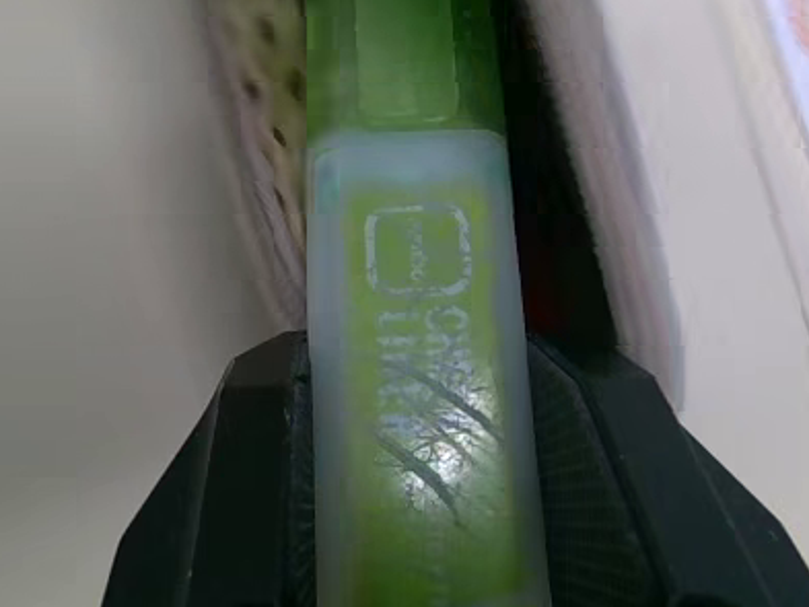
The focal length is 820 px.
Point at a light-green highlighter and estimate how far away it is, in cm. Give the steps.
Position in the image: (410, 439)
Edges: (312, 364), (526, 359)
Size in the image = sqrt((526 - 312)^2 + (364 - 359)^2) = 214 px
Physical size: about 2.2 cm
Depth = focal length * physical size / size in the image = 820 * 2.2 / 214 = 8.4 cm
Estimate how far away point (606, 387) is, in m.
0.076
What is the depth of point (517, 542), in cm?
7.9
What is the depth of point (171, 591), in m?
0.061
